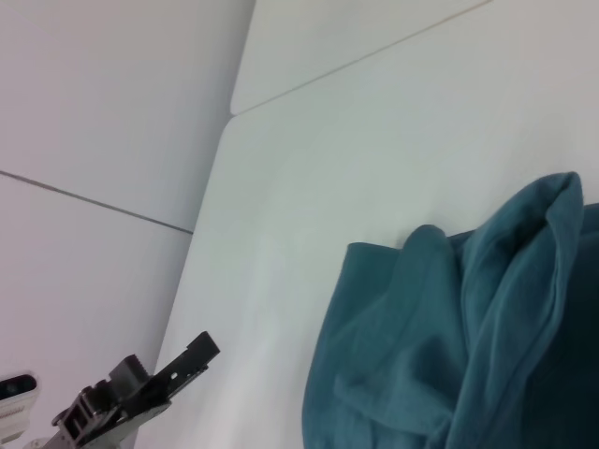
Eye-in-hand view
From the camera, how far is the spot at (370, 210)? Measure in inches. 18.3 inches
closer to camera: the spot at (542, 108) or the spot at (163, 224)? the spot at (542, 108)
please estimate depth for the spot at (71, 237)
Measure in inches. 29.0 inches
depth from camera for the spot at (242, 184)
Measure in inches. 27.1 inches
I want to know how far the spot at (310, 127) is from the camera. Measure in inches. 23.4 inches
How far does the spot at (21, 47) lie from the point of view of this shot? Measure in inches. 27.4 inches
